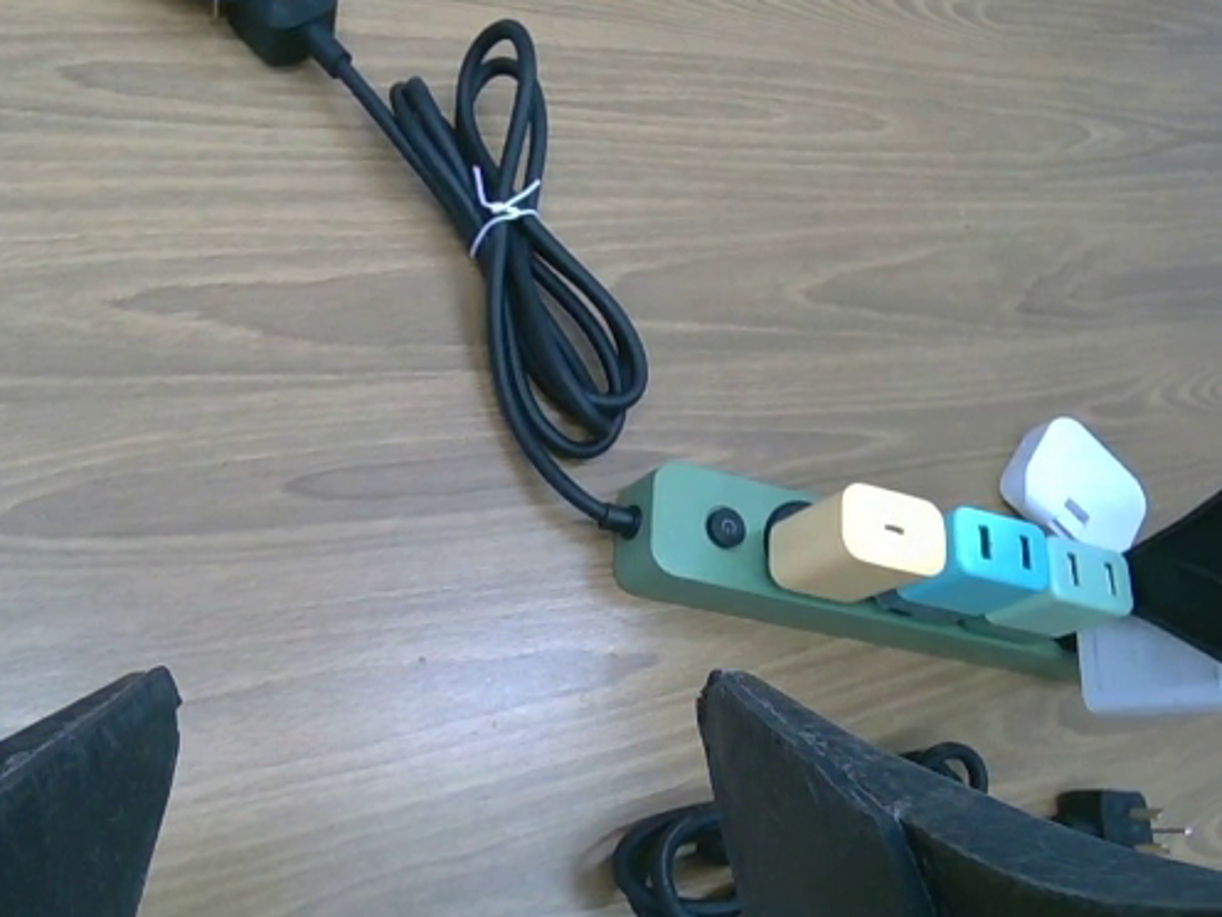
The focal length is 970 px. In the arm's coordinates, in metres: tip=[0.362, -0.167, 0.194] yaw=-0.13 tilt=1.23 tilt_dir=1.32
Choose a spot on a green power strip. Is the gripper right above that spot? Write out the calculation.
Green power strip: pixel (671, 563)
Where the gripper would land: (286, 798)
Error right in the image ≈ 0.127 m
Error up in the image ≈ 0.084 m
Image right, in the arm's axes = (cos(yaw), sin(yaw)) = (cos(-0.13), sin(-0.13)) = (0.992, -0.130)
Image up, in the arm's axes = (-sin(yaw), cos(yaw)) = (0.130, 0.992)
Move = error right * image right + error up * image up = 0.127 * (0.992, -0.130) + 0.084 * (0.130, 0.992) = (0.137, 0.067) m
Goal = tip + move = (0.362, -0.167) + (0.137, 0.067) = (0.499, -0.100) m
Length of the move = sqrt(0.137^2 + 0.067^2) = 0.153 m
Lined up (within 0.02 m)? 0.153 >= 0.02, so no
